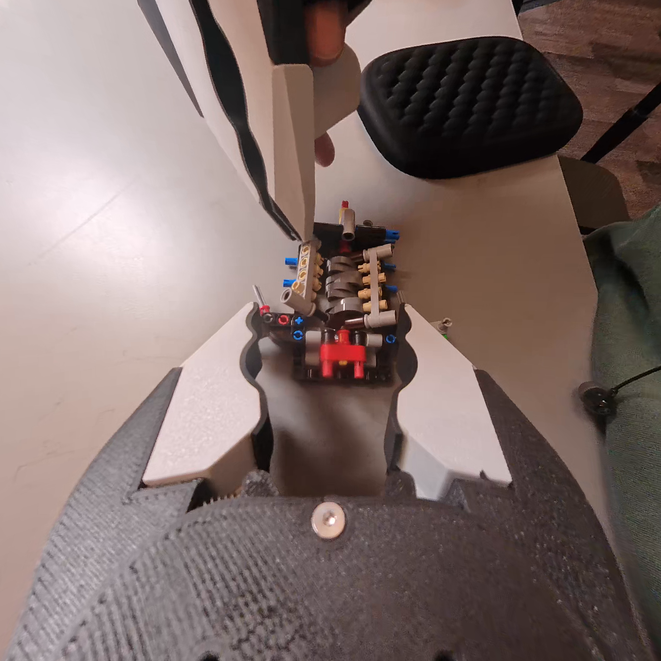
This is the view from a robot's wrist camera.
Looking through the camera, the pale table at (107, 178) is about 0.192 m away.
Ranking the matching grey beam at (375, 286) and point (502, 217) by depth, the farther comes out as point (502, 217).
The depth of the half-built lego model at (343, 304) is 0.140 m.
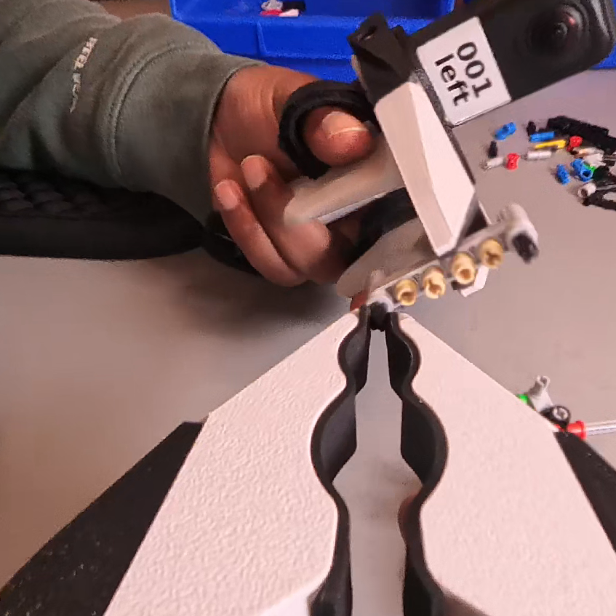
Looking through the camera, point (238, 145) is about 0.269 m away.
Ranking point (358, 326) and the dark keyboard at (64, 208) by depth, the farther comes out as the dark keyboard at (64, 208).
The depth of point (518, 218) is 0.141 m.
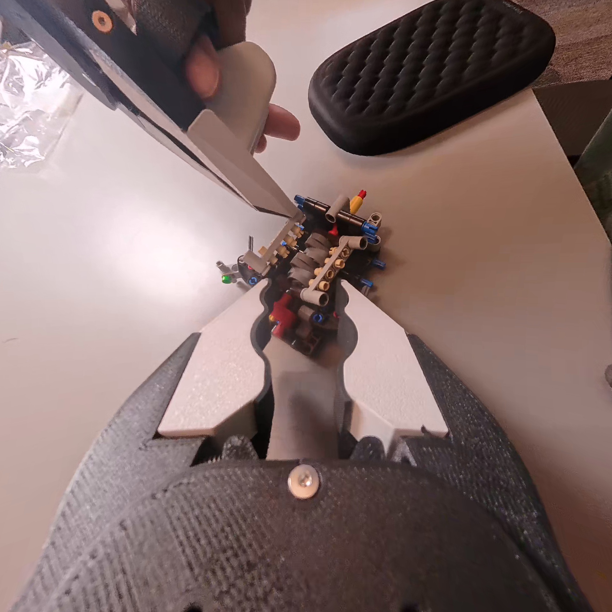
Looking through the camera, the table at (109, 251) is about 0.230 m away.
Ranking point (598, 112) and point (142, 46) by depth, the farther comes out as point (598, 112).
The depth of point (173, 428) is 0.063 m.
